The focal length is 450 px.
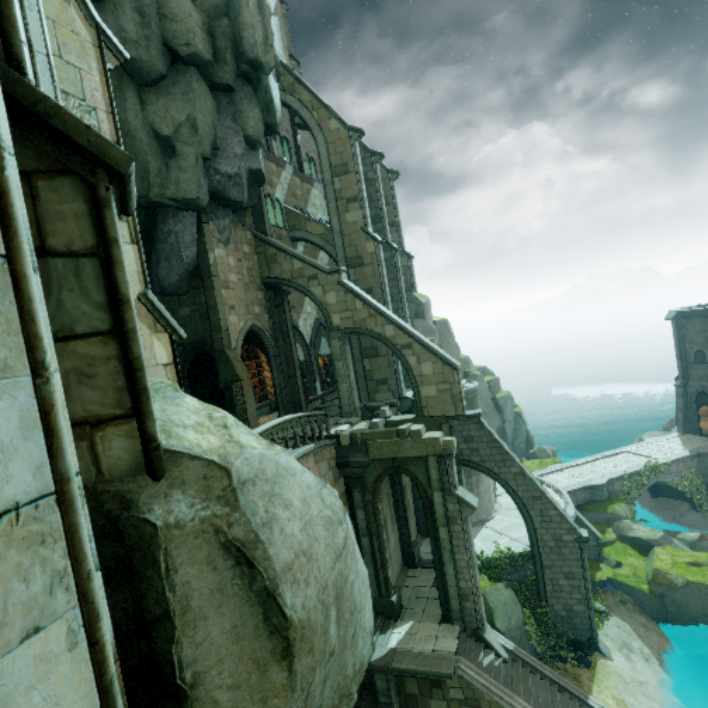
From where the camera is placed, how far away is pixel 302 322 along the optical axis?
1097 inches

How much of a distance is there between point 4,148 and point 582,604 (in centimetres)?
2488

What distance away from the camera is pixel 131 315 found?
263 centimetres

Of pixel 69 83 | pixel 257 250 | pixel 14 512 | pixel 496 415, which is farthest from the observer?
pixel 496 415

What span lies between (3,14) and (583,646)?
25.9 meters

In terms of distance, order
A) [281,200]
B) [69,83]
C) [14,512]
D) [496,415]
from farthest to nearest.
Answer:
[496,415], [281,200], [69,83], [14,512]

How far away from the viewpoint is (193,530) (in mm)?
2547

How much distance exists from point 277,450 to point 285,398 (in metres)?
21.2

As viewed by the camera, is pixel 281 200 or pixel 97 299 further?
pixel 281 200

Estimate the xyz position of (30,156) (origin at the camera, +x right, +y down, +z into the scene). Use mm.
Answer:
(-1767, -1074, 2465)

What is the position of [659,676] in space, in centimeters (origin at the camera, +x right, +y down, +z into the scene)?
(1358, 1436, 1982)

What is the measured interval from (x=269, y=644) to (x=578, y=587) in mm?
22276

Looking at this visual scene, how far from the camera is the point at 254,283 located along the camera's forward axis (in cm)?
2331

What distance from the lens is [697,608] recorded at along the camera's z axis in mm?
21563

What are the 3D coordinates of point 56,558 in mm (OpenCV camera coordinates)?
(-1197, 824, 1798)

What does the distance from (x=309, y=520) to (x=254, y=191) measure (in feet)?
71.8

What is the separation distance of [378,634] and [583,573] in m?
9.58

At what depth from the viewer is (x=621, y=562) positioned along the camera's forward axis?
24.6m

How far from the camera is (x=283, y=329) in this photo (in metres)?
24.0

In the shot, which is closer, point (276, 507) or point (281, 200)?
point (276, 507)

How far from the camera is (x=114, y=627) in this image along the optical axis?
2.47 metres

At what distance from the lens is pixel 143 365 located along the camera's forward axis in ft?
8.70
